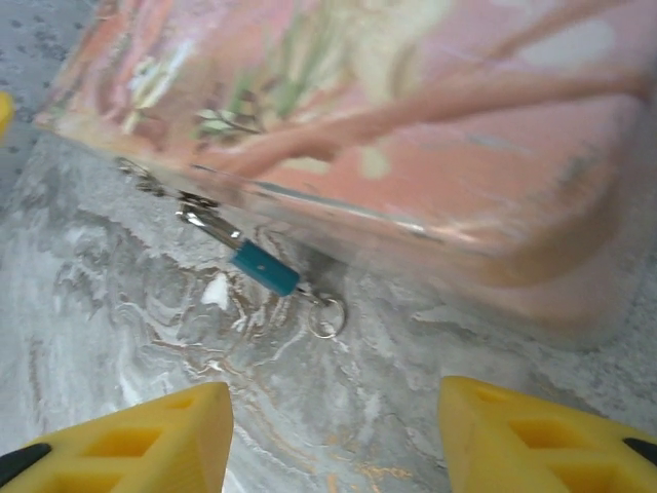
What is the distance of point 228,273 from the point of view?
0.20 m

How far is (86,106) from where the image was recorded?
151 mm

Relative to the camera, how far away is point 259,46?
3.37 inches

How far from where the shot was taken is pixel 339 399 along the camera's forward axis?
141 millimetres

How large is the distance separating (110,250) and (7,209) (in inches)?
14.23

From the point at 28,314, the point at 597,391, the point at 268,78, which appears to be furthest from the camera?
the point at 28,314

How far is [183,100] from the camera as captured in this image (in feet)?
0.33

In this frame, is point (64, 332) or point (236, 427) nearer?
point (236, 427)

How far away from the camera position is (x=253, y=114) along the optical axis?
0.253 ft

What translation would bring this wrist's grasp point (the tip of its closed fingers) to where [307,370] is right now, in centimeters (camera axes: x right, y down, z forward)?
(-1.0, 1.2, 6.0)

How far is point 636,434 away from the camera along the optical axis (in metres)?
0.06

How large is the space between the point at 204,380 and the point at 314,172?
154 mm

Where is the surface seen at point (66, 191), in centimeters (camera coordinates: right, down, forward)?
(-27.2, -5.7, 40.9)

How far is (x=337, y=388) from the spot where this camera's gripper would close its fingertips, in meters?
0.05

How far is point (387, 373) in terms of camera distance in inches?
5.26

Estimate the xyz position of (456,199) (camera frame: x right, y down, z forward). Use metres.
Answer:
(0.015, -0.006, 0.047)

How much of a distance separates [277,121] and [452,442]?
7.5 centimetres

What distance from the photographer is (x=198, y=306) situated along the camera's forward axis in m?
0.21

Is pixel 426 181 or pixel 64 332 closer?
pixel 426 181

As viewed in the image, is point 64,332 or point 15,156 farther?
point 15,156

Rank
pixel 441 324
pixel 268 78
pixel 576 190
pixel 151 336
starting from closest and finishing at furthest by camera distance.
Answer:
1. pixel 576 190
2. pixel 268 78
3. pixel 441 324
4. pixel 151 336

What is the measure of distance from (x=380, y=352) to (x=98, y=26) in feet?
0.65

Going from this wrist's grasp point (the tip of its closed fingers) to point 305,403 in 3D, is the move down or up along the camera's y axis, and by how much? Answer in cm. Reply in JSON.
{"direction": "down", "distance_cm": 2.3}

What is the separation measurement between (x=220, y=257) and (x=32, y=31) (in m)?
0.66

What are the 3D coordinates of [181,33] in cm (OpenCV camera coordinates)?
(-4.5, -6.4, 12.0)

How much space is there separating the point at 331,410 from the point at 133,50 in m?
0.15

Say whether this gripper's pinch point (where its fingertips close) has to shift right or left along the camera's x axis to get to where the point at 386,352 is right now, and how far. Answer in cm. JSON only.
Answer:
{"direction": "right", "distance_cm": 1.8}
